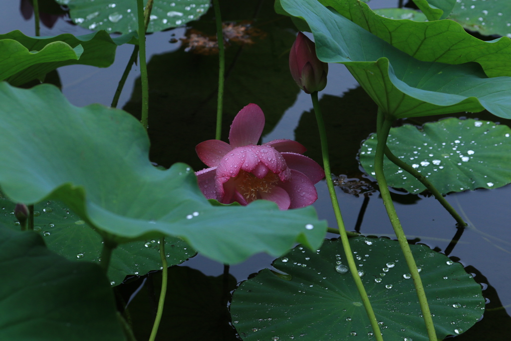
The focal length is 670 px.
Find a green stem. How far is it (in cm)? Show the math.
Position in the image: (426, 184)
Endpoints: (385, 148), (466, 224)
Span in the image = sqrt((466 - 385)**2 + (224 - 148)**2) = 111 px
Physical span ~ 16.7 cm
Depth = focal length * physical span / span in the image = 670 * 16.7 / 111 = 100.8 cm
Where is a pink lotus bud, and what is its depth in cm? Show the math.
Position in the image: (307, 65)
Endpoints: (298, 33), (315, 91)
Span in the image = sqrt((315 - 298)**2 + (91 - 33)**2) = 60 px
Physical span ~ 8.3 cm
Depth = focal length * physical span / span in the image = 670 * 8.3 / 60 = 92.7 cm
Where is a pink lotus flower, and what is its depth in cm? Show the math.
Position in the image: (256, 166)
Endpoints: (195, 150), (319, 180)
Span in the image = sqrt((319 - 195)**2 + (180 - 150)**2) = 128 px
Physical span ~ 17.9 cm
Depth = focal length * physical span / span in the image = 670 * 17.9 / 128 = 93.7 cm
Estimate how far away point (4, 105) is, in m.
0.70
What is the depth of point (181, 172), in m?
0.74
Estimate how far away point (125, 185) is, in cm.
71.4
